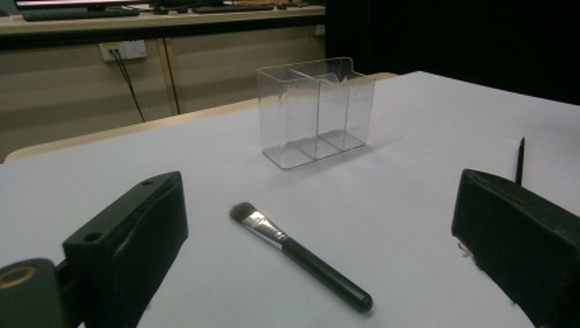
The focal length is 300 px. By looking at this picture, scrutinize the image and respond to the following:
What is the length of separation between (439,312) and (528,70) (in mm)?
929

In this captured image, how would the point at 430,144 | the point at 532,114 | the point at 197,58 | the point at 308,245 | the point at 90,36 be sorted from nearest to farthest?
the point at 308,245
the point at 430,144
the point at 532,114
the point at 90,36
the point at 197,58

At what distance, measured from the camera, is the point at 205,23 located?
42.09 inches

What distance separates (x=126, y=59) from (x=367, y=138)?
1297mm

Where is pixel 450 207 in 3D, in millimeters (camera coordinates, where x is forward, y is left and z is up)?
(275, -149, -40)

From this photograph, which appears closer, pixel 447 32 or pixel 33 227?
pixel 33 227

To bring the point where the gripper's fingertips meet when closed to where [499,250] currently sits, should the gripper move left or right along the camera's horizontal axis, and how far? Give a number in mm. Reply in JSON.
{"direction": "right", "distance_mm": 38}

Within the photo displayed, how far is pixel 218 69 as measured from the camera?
1.560 metres

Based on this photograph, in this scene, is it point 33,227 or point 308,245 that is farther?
point 33,227

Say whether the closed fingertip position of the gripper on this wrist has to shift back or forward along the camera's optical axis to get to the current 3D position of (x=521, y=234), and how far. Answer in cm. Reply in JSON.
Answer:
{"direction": "back", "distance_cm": 5.3}

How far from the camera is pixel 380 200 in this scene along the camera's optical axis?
285 millimetres

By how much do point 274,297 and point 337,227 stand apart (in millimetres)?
84

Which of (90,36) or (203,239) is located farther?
(90,36)

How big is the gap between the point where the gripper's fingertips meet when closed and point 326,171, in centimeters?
21.9

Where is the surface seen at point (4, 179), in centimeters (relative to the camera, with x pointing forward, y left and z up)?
(32.4, 31.4, -1.7)

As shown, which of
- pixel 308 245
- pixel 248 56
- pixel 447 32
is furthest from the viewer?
pixel 248 56

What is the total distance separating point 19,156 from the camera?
0.410 m

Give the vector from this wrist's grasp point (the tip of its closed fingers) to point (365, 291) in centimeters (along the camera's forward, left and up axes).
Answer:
(7.5, -3.8, -7.4)

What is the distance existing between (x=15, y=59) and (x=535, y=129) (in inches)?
60.89

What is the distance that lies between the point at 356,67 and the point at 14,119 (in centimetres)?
145.5

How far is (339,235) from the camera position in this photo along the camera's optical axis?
24.5 centimetres

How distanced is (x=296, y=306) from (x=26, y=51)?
4.671ft

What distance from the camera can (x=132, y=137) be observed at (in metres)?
0.409

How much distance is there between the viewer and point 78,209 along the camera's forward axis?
0.906 ft

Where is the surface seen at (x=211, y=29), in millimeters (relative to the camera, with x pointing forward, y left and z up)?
(1089, 292, 498)

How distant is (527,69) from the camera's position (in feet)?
2.710

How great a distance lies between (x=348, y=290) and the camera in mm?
189
